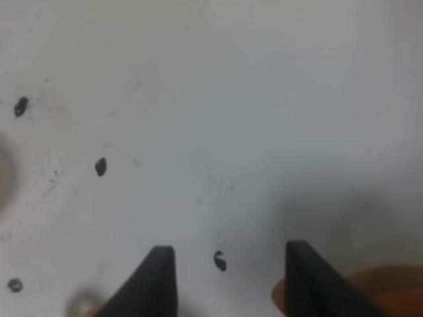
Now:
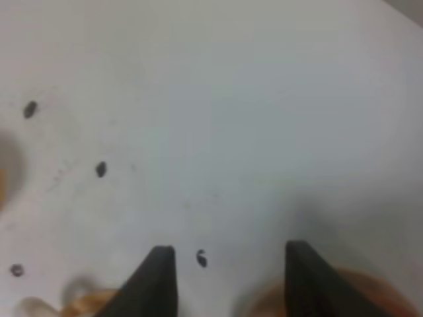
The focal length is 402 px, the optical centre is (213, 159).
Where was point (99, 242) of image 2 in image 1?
[103, 248]
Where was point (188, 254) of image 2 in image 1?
[203, 256]
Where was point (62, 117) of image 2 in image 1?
[55, 113]
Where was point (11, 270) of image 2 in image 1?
[9, 285]
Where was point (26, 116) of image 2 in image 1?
[17, 114]
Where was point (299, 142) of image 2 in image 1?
[324, 121]
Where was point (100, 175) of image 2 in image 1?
[100, 173]
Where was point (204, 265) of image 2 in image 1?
[223, 268]
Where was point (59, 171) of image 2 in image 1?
[55, 172]
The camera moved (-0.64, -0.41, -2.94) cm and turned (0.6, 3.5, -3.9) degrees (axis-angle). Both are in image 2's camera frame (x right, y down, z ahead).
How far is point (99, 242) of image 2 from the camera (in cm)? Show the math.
Same point in image 1: (103, 248)
Lens distortion: small
Without the rotation = (103, 248) rotated by (-0.6, -3.5, 3.9) degrees = (70, 245)
Disparity in x = 70 - 99 = -29 px
Pixels from centre = 70 - 213 = -143 px
Depth = (focal length × move right - pixels from centre × move ahead) / disparity = (402 × (-0.64) - (-143) × (-2.94)) / (-29) = (-257.28 - 420.42) / (-29) = -677.7 / (-29) = 23.4 cm
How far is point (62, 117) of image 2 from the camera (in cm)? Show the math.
Same point in image 1: (55, 113)
Lens distortion: small
Without the rotation = (55, 113) rotated by (-0.6, -3.5, 3.9) degrees = (30, 104)
Disparity in x = 30 - 62 = -32 px
Pixels from centre = 30 - 213 = -183 px
Depth = (focal length × move right - pixels from centre × move ahead) / disparity = (402 × (-0.64) - (-183) × (-2.94)) / (-32) = (-257.28 - 538.02) / (-32) = -795.3 / (-32) = 24.9 cm
